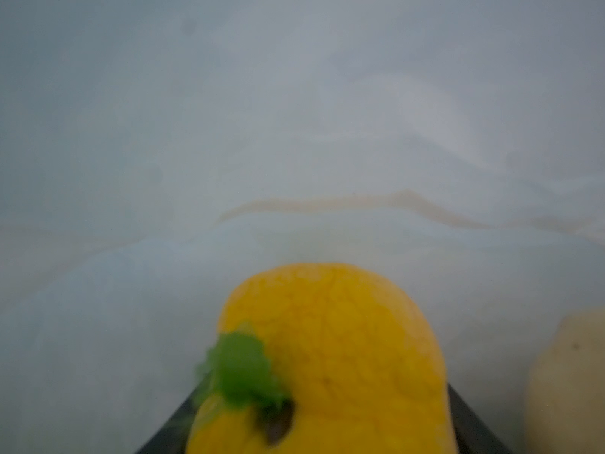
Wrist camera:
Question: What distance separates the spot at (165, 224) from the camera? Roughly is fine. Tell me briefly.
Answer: Seen from the camera, the spot at (165, 224) lies at a depth of 6 inches.

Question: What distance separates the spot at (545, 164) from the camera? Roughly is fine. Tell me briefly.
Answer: Seen from the camera, the spot at (545, 164) lies at a depth of 6 inches.

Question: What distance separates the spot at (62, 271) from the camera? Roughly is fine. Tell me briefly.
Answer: Seen from the camera, the spot at (62, 271) lies at a depth of 5 inches.

